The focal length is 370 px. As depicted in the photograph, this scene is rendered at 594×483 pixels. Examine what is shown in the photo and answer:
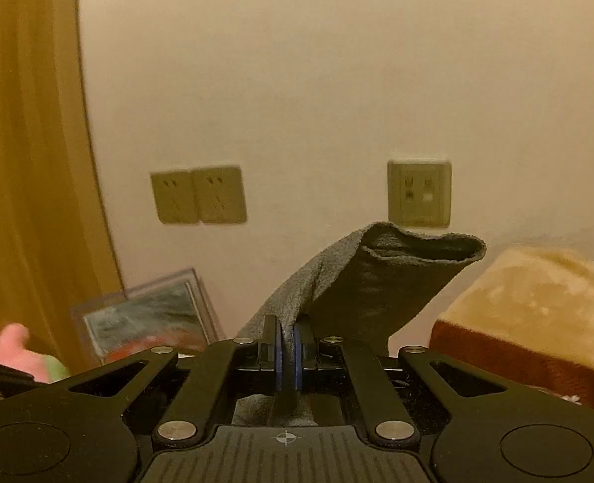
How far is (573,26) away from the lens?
0.325 m

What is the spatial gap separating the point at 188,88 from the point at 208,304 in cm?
37.0

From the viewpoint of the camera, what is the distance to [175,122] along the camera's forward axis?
541mm

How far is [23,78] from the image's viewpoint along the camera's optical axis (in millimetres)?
429

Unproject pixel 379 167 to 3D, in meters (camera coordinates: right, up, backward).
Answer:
(0.108, 0.097, -0.475)

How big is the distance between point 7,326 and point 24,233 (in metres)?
0.150

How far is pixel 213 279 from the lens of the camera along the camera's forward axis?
0.625 metres

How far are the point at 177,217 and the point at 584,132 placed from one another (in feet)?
2.082

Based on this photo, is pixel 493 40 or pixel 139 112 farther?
pixel 139 112

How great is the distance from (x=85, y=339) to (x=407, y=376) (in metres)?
0.555

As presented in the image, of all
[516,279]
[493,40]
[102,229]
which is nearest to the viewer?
[516,279]

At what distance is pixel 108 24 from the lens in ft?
1.670

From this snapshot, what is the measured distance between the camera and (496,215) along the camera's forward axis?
1.460ft

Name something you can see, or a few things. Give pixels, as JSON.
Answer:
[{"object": "grey cloth", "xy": [379, 283]}]

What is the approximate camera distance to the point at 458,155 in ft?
1.429

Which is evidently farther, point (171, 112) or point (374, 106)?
point (171, 112)

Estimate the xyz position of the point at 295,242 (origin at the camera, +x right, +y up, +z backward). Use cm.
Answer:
(-0.3, -0.2, -55.4)

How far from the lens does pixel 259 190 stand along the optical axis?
1.772 feet
